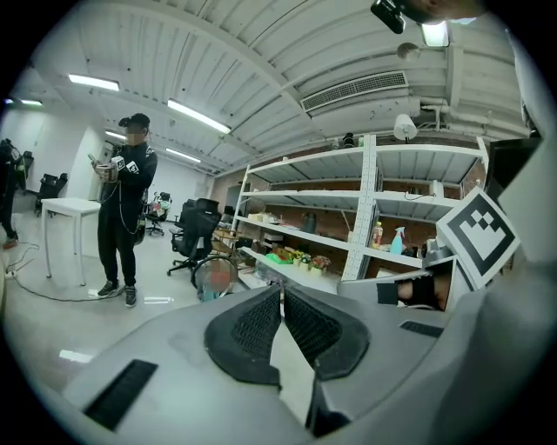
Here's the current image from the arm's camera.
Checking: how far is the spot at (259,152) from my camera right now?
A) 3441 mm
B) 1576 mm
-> A
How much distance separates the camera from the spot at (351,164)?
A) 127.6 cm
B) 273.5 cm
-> A
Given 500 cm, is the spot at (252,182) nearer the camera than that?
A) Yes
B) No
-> A
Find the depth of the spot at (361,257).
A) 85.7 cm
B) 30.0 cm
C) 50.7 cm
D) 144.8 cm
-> A
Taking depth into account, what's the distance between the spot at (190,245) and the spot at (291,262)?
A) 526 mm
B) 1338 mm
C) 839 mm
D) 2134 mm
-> B
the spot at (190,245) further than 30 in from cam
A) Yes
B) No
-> A
